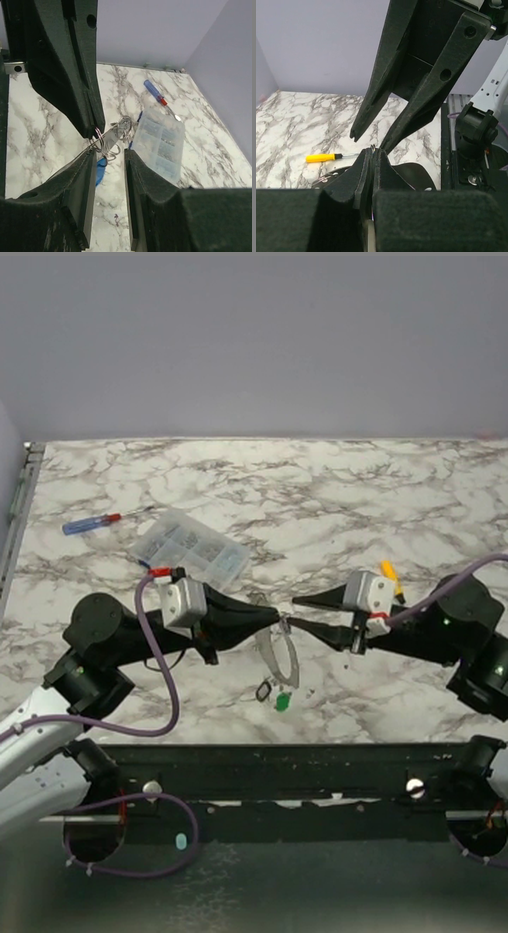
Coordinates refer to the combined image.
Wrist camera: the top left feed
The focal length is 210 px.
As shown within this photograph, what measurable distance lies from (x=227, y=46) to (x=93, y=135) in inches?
31.04

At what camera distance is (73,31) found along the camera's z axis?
5.53 inches

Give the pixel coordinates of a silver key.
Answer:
(117,135)

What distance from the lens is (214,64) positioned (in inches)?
32.20

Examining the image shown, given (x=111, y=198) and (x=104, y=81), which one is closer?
(x=111, y=198)

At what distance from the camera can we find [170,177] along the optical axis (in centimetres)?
49.1

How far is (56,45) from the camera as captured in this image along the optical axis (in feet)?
0.431

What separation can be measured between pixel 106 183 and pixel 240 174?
17.12 inches

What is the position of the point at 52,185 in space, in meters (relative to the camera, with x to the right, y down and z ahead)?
(-0.030, 0.024, 0.082)

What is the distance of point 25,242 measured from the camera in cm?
4.5

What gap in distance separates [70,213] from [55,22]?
0.117 metres

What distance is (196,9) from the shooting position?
74.4cm

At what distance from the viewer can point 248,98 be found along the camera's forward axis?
2.305ft

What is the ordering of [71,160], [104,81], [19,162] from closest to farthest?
[19,162]
[71,160]
[104,81]

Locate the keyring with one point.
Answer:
(106, 149)

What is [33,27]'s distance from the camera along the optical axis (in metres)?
0.143

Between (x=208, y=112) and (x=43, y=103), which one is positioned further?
(x=208, y=112)

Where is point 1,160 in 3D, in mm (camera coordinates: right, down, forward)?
(-261, 73, 417)

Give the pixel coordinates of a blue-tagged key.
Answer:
(100, 169)

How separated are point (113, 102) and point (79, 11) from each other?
0.496 metres
